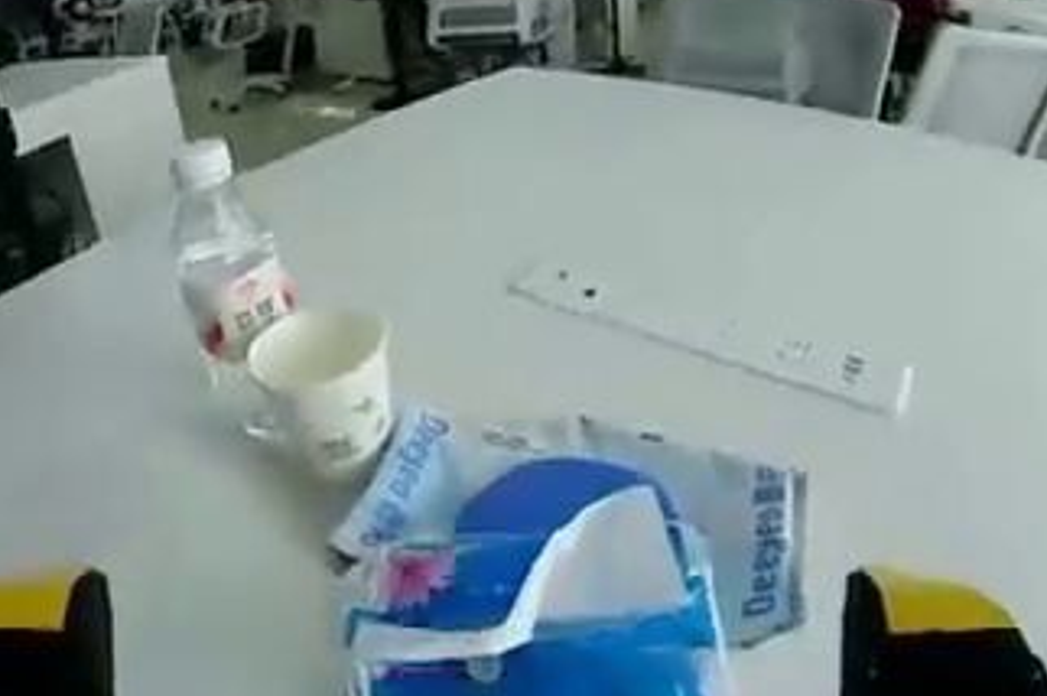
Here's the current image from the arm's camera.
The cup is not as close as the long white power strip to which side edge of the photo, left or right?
Right

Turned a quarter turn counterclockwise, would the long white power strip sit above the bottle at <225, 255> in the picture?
Yes

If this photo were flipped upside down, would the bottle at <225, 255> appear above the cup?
No

